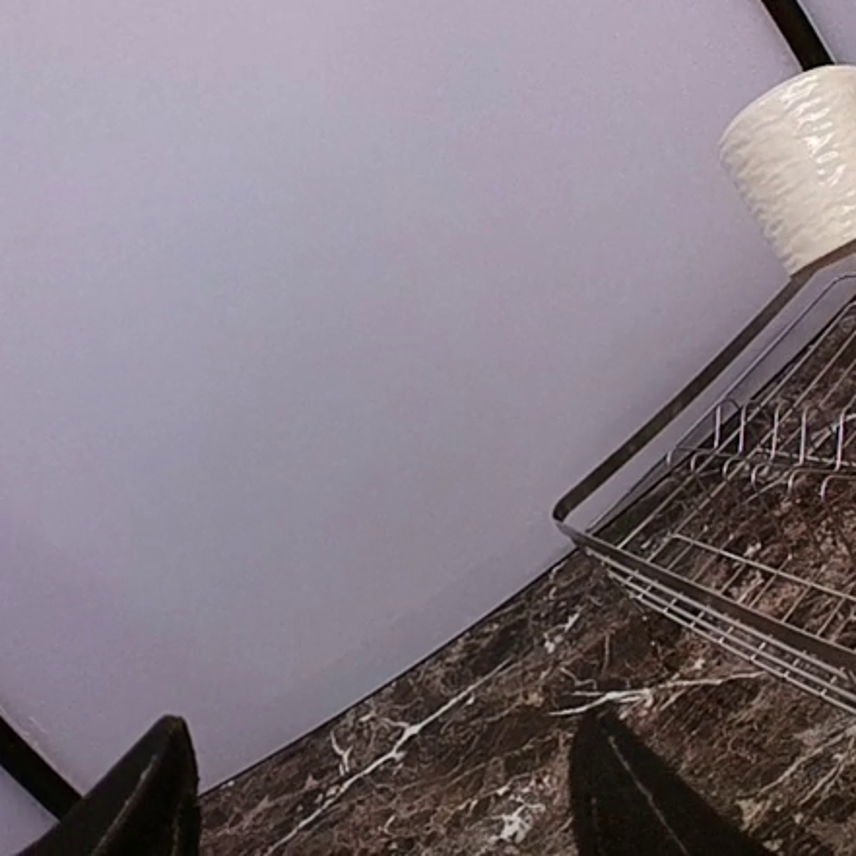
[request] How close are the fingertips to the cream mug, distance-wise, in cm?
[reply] The cream mug is 31.5 centimeters away.
